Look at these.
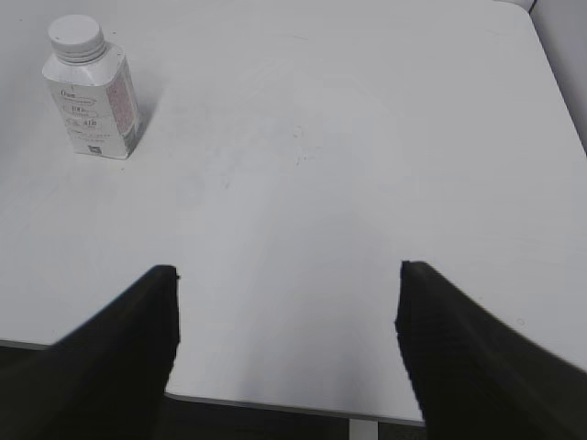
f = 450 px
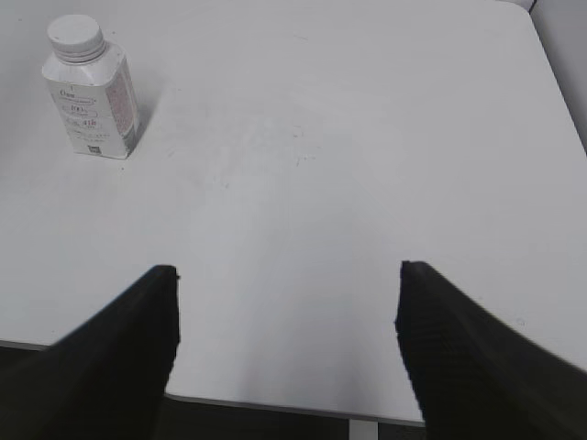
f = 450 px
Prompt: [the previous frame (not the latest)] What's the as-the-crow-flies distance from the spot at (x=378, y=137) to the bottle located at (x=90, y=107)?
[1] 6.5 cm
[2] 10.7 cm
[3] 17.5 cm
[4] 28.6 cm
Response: 4

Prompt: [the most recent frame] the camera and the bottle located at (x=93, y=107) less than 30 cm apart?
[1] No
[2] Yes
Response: 1

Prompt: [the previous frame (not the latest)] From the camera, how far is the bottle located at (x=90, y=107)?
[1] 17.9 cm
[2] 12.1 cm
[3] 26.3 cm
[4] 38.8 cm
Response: 4

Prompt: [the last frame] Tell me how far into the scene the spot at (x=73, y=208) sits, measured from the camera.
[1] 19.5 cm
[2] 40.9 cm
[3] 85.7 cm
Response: 2

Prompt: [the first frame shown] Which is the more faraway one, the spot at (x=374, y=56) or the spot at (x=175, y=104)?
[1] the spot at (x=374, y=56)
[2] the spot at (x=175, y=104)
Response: 1

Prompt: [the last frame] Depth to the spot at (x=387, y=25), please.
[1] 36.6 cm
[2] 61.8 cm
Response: 2

